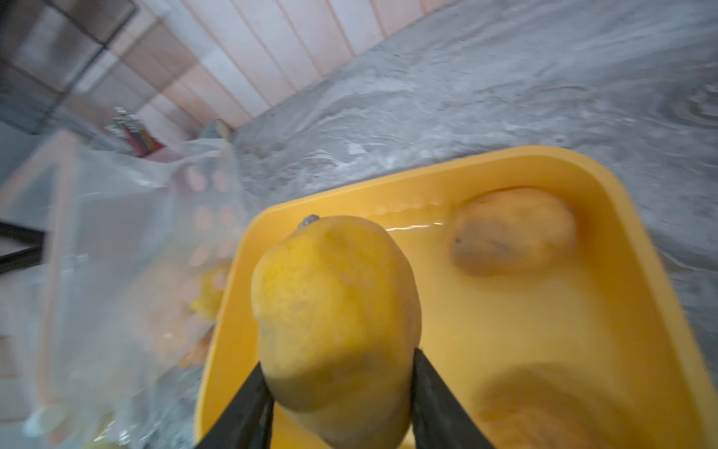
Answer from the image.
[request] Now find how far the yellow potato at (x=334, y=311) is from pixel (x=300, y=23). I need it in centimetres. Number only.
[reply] 52.6
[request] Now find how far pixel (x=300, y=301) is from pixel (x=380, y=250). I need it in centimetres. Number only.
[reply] 3.1
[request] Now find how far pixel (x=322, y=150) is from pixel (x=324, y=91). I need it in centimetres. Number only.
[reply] 14.5
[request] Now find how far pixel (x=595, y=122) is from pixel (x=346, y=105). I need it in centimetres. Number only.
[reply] 33.0
